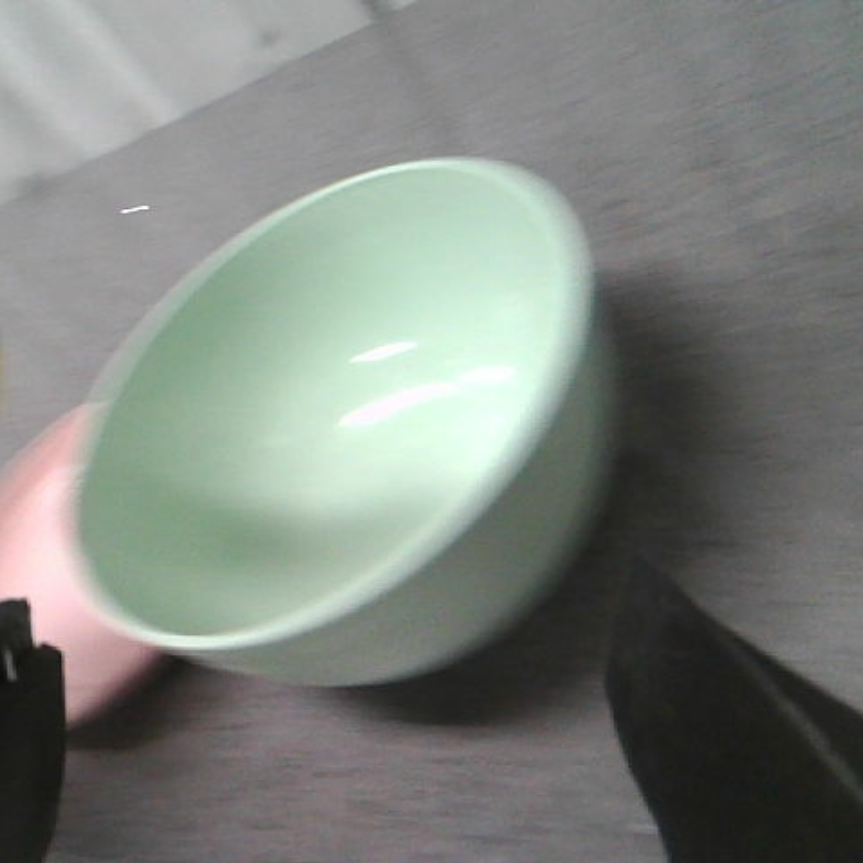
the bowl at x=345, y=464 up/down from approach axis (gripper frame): Down 80 millimetres
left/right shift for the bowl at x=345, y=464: Right 10 millimetres
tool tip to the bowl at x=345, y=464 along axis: 243 millimetres
